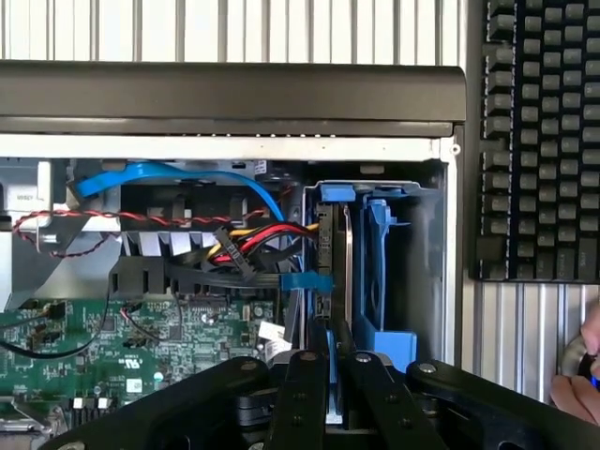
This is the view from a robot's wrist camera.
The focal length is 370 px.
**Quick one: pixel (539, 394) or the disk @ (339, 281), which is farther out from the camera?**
pixel (539, 394)

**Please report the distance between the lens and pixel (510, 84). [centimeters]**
about 31.1 cm

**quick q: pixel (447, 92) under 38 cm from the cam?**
yes

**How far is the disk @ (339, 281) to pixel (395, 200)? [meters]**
about 0.066 m

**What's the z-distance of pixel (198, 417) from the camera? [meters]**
about 0.087 m

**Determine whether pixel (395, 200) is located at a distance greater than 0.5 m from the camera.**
no

